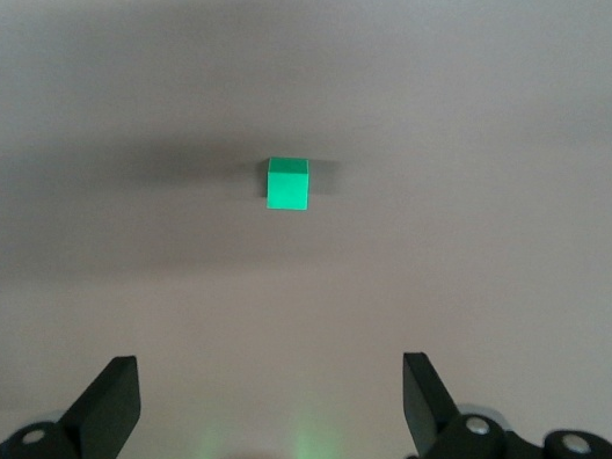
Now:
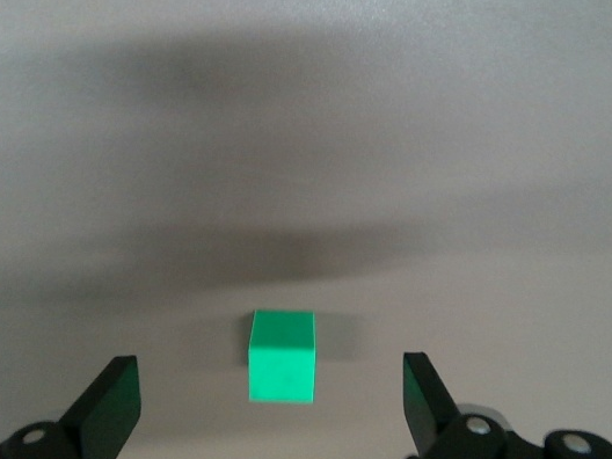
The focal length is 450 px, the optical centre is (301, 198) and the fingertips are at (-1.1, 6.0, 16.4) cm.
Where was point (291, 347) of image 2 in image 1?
[293, 172]
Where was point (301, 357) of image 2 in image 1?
[300, 178]
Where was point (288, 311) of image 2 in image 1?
[291, 158]
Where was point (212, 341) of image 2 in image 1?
[240, 178]
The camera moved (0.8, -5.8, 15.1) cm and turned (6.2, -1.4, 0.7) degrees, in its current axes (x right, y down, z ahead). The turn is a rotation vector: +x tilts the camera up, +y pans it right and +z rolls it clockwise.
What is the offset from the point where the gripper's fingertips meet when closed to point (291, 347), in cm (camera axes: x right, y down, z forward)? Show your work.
Same point in image 1: (293, 172)
Lens distortion: small
With the camera's turn undone = (293, 172) rotated by (-6.2, 1.4, -0.7) degrees = (304, 221)
Disparity in y = 221 − 347 = -126 px
Pixels from centre = 221 − 198 = 23 px
Depth = (focal length × move down − pixels from centre × move ahead) ÷ disparity = (450 × (-5.8) − 23 × 15.1) ÷ (-126) = (-2610 − 347.3) ÷ (-126) = -2957.3 ÷ (-126) = 23.5 cm
Right of the camera = (x − centre x) × depth ÷ focal length = (291 − 301) × 23.5 ÷ 450 = -0.5 cm
Down from the camera = (y − centre y) × depth ÷ focal length = (347 − 198) × 23.5 ÷ 450 = 7.8 cm
Offset = (right, down, depth) − fingertips = (-0.5, 7.8, 23.5) − (-1.1, 6.0, 16.4) = (0.6, 1.8, 7.1) cm
Would closing now pinch that exact spot? no
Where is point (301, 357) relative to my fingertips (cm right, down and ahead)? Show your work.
Same point in image 1: (300, 178)
Lens distortion: small
With the camera's turn undone = (300, 178) rotated by (-6.2, 1.4, -0.7) degrees = (311, 227)
Disparity in y = 227 − 357 = -130 px
Pixels from centre = 227 − 198 = 29 px
Depth = (focal length × move down − pixels from centre × move ahead) ÷ disparity = (450 × (-5.8) − 29 × 15.1) ÷ (-130) = (-2610 − 437.9) ÷ (-130) = -3047.9 ÷ (-130) = 23.4 cm
Right of the camera = (x − centre x) × depth ÷ focal length = (301 − 301) × 23.4 ÷ 450 = 0.0 cm
Down from the camera = (y − centre y) × depth ÷ focal length = (357 − 198) × 23.4 ÷ 450 = 8.3 cm
Offset = (right, down, depth) − fingertips = (0.0, 8.3, 23.4) − (-1.1, 6.0, 16.4) = (1.1, 2.3, 7.0) cm
Would closing now pinch that exact spot? no
